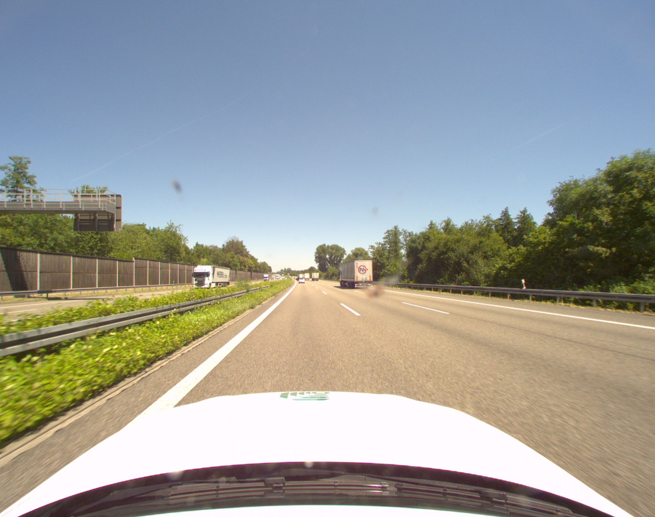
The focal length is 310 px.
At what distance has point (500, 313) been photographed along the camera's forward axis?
43.0ft

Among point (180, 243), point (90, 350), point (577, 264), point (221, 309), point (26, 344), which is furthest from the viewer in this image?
point (180, 243)

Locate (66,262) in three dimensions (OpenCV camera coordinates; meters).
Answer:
(-27.00, 0.36, 29.18)

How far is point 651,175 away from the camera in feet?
58.0

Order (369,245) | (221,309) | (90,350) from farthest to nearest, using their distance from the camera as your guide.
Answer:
(369,245)
(221,309)
(90,350)

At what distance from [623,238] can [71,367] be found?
23798 mm

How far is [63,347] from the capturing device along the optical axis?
4896 millimetres

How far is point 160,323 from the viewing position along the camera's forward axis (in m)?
7.72

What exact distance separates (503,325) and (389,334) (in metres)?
3.98

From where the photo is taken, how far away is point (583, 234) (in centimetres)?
2102

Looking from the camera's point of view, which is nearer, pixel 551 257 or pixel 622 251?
pixel 622 251

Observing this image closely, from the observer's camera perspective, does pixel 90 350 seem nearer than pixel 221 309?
Yes

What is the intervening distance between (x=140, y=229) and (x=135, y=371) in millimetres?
52966

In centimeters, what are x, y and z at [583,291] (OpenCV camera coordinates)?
(1380, 184, 1799)

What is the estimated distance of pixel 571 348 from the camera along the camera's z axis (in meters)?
6.66

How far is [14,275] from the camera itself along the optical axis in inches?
925

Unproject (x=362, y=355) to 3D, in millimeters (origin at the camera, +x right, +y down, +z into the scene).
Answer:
(648, 1898, 6021)

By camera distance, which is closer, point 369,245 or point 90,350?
point 90,350

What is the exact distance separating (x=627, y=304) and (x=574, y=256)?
209 inches

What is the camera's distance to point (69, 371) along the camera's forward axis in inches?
144

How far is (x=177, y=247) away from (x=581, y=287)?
61228 mm

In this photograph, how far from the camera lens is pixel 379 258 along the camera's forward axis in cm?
6575

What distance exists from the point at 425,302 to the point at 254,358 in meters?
15.0
